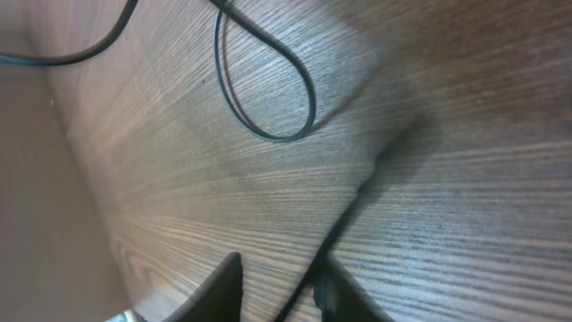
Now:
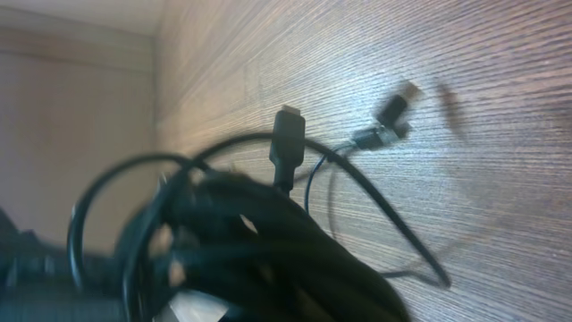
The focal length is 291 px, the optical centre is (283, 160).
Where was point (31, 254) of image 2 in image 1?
moved
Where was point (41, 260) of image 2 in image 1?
moved
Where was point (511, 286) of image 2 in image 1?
[445, 156]
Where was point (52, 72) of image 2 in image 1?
out of view
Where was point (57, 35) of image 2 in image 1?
out of view
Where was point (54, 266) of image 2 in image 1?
moved
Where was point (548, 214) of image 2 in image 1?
[462, 52]
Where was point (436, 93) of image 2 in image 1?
out of view
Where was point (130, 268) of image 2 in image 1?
moved
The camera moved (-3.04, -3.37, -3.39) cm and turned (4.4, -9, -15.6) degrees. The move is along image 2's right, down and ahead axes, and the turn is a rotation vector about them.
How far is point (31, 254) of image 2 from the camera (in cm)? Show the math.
Same point in image 1: it moved, so can't triangulate
Estimated depth ≈ 8.3 cm
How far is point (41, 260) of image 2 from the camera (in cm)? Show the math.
Same point in image 1: it moved, so can't triangulate
Estimated depth ≈ 8.2 cm
